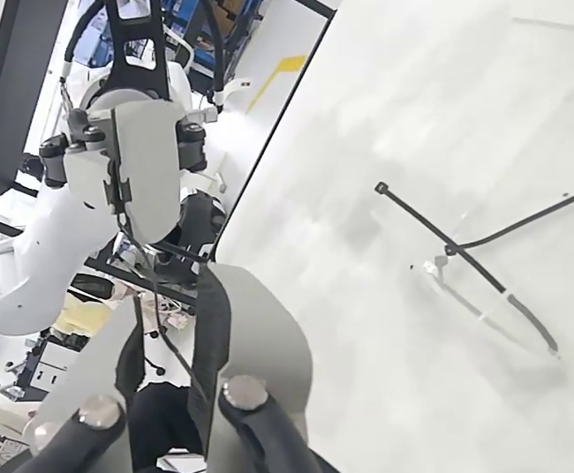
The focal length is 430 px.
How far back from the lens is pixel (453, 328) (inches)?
around 8.2 in

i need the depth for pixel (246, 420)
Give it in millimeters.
around 76 mm

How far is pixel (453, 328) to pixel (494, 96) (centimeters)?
around 12.8 cm

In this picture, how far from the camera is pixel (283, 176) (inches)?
around 18.4 in

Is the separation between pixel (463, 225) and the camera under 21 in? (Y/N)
Y

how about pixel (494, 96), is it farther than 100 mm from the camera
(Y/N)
Y

